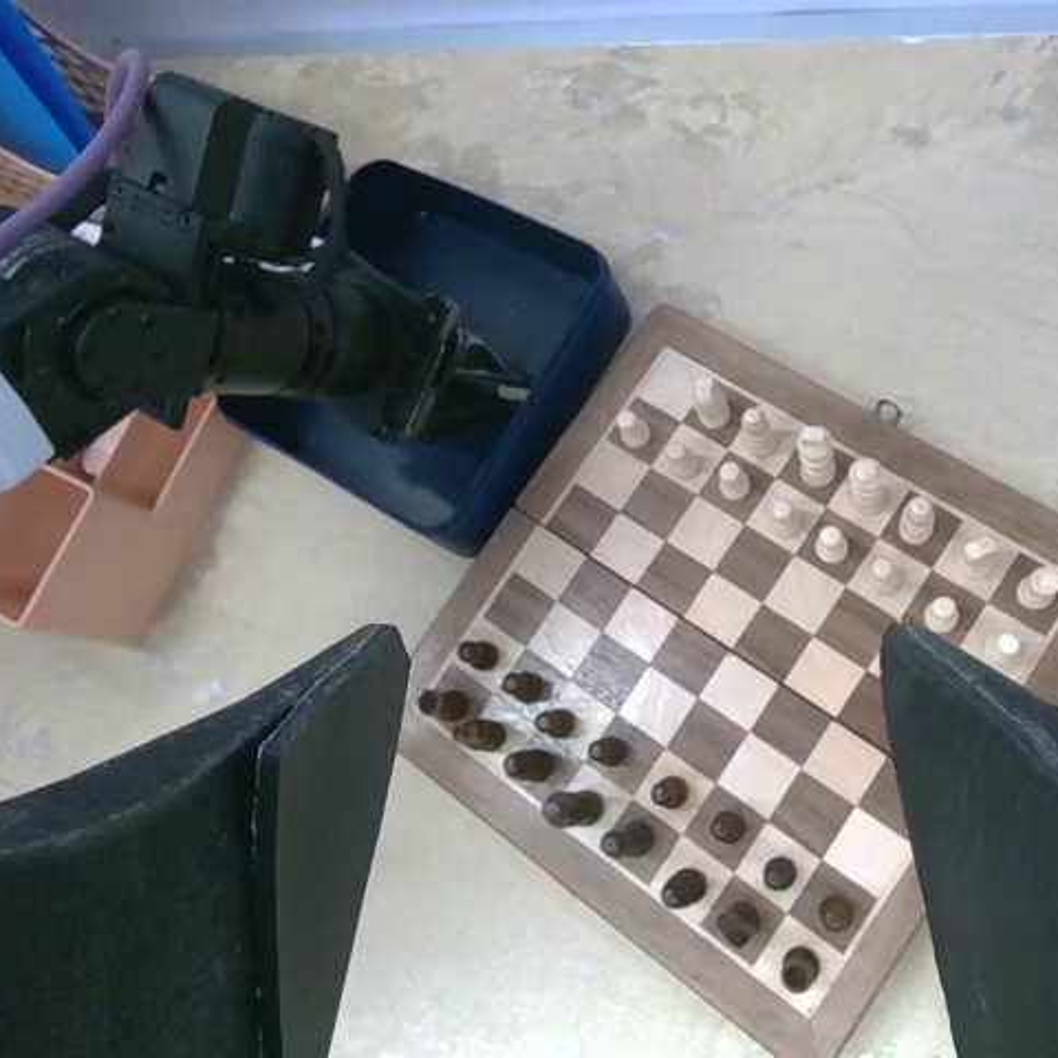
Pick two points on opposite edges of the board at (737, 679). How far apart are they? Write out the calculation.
Real size ≈ 28.6 cm
Edges: (593, 904), (899, 429)
Apparent size = sqrt((899 - 593)^2 + (904 - 429)^2) = 565 px
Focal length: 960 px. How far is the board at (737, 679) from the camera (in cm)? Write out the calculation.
Depth = focal length * real size / apparent size = 960 * 28.6 / 565 = 48.6 cm
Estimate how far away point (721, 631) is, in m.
0.490
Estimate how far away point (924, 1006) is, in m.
0.450
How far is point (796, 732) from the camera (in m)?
0.470
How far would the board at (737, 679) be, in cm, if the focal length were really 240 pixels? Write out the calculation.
Depth = focal length * real size / apparent size = 240 * 28.6 / 565 = 12.1 cm
